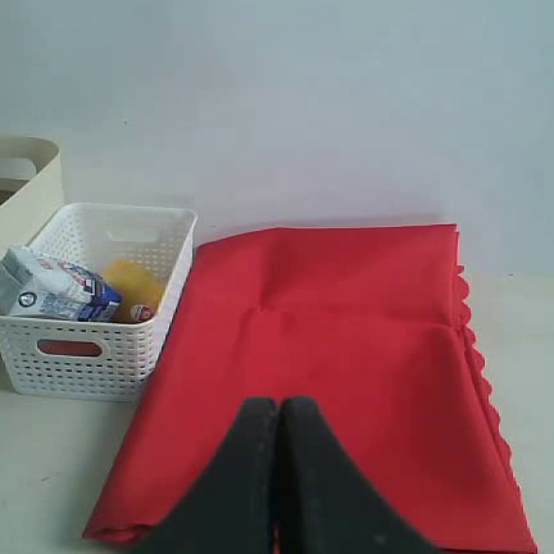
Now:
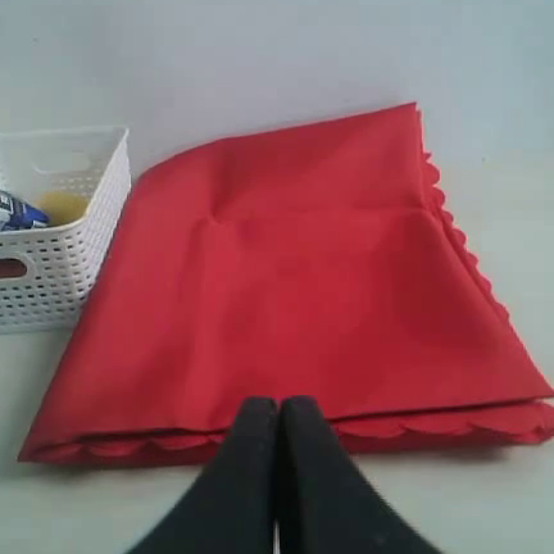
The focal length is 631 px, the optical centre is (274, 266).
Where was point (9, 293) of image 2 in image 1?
[82, 367]
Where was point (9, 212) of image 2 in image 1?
[91, 294]
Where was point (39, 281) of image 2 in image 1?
[109, 362]
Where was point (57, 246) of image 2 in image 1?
[130, 338]
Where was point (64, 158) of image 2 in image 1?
[136, 230]
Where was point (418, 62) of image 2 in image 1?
[464, 185]
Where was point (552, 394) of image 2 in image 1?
[534, 551]
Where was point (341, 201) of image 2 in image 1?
[377, 307]
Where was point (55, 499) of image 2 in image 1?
out of view
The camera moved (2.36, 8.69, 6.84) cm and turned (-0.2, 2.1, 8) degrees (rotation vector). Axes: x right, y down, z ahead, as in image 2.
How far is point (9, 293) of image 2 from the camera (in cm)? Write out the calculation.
In image 1: (82, 367)
Lens distortion: small
With the camera's turn undone = (82, 367) rotated by (0.2, -2.1, -8) degrees = (73, 394)
Parallax in y = 394 − 293 = 101 px
Pixels from centre = 394 − 266 = 128 px
Depth = (focal length × move down − pixels from centre × move ahead) ÷ parallax = (631 × 8.69 − 128 × 6.84) ÷ 101 = (5483.39 − 875.52) ÷ 101 = 4607.87 ÷ 101 = 45.6 cm
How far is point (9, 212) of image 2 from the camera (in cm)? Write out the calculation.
In image 1: (91, 294)
Lens distortion: small
With the camera's turn undone = (91, 294) rotated by (0.2, -2.1, -8) degrees = (71, 319)
Parallax in y = 319 − 212 = 107 px
Pixels from centre = 319 − 266 = 53 px
Depth = (focal length × move down − pixels from centre × move ahead) ÷ parallax = (631 × 8.69 − 53 × 6.84) ÷ 107 = (5483.39 − 362.52) ÷ 107 = 5120.87 ÷ 107 = 47.9 cm
